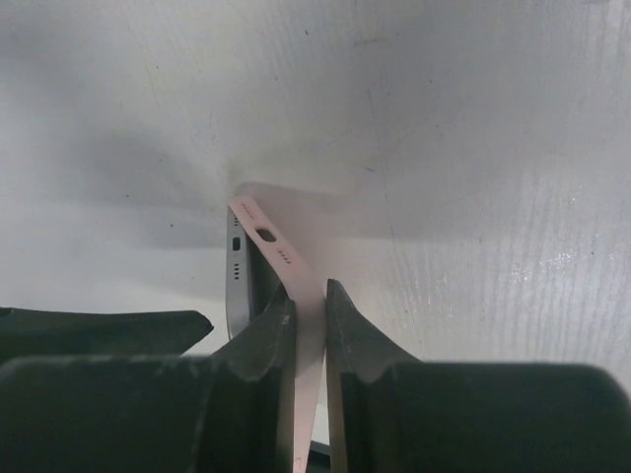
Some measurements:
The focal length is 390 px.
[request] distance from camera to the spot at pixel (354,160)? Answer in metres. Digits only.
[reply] 0.144
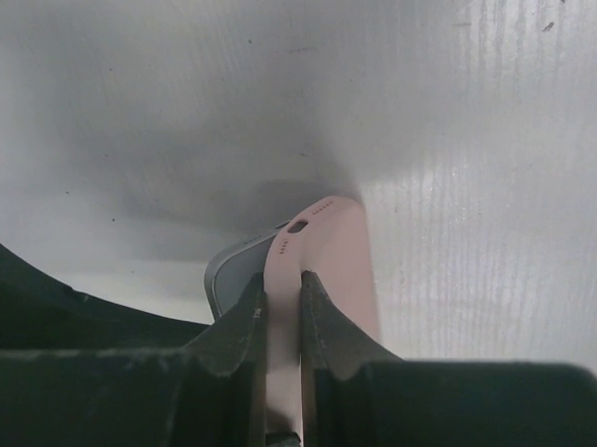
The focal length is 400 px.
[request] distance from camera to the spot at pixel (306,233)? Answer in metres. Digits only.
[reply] 0.141
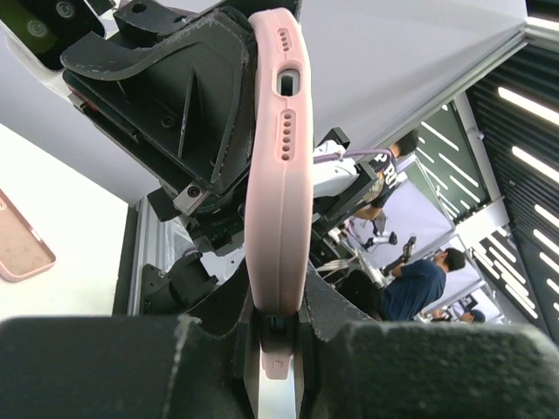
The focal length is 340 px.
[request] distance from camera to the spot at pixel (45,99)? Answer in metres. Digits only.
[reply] 0.616
